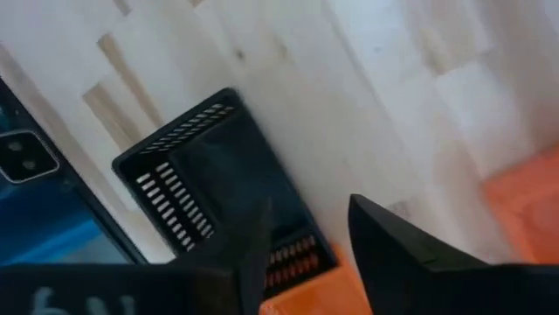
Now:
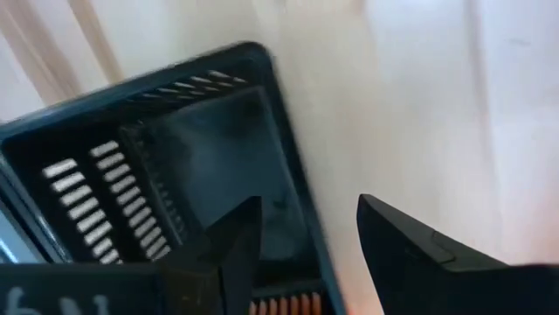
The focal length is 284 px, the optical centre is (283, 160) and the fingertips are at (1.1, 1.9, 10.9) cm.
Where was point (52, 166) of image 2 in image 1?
[140, 177]
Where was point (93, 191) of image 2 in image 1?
[161, 190]
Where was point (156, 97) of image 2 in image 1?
[181, 130]
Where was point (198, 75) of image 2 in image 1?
[199, 113]
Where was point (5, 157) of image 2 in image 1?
[121, 173]
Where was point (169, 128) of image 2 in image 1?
[196, 148]
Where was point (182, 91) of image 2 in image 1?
[193, 125]
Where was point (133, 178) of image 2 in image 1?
[180, 183]
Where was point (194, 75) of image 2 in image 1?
[197, 114]
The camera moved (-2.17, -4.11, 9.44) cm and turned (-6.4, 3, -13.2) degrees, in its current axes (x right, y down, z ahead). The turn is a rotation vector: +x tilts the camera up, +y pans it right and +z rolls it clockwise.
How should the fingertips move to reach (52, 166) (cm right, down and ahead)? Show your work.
Same point in image 1: (140, 177)
Lens distortion: small
Corrected for the turn = (140, 177) rotated by (6.4, -3, 13.2) degrees = (124, 110)
Shift in x = 124 − 52 = 72 px
Pixels from centre = 124 − 283 = -159 px
Depth = (focal length × move right − pixels from centre × move ahead) / shift = (284 × (-2.17) − (-159) × 9.44) / 72 = (-616.28 − (-1500.96)) / 72 = 884.68 / 72 = 12.3 cm
Right of the camera = (x − centre x) × depth / focal length = (52 − 283) × 12.3 / 284 = -10.0 cm
Down from the camera = (y − centre y) × depth / focal length = (166 − 160) × 12.3 / 284 = 0.3 cm
From the fingertips = (right, down, depth) − fingertips = (-10.0, 0.3, 12.3) − (1.1, 1.9, 10.9) = (-11.1, -1.6, 1.4) cm
Is that point where the fingertips would close? no
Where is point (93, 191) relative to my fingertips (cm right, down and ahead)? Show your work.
Same point in image 1: (161, 190)
Lens distortion: small
Corrected for the turn = (161, 190) rotated by (6.4, -3, 13.2) degrees = (143, 128)
Shift in y = 128 − 191 = -63 px
Pixels from centre = 128 − 160 = -32 px
Depth = (focal length × move down − pixels from centre × move ahead) / shift = (284 × (-4.11) − (-32) × 9.44) / (-63) = (-1167.24 − (-302.08)) / (-63) = -865.16 / (-63) = 13.7 cm
Right of the camera ≈ -9.3 cm
Down from the camera ≈ 1.5 cm
From the fingertips = (right, down, depth) − fingertips = (-9.3, 1.5, 13.7) − (1.1, 1.9, 10.9) = (-10.4, -0.4, 2.8) cm
Is that point where the fingertips would close? no
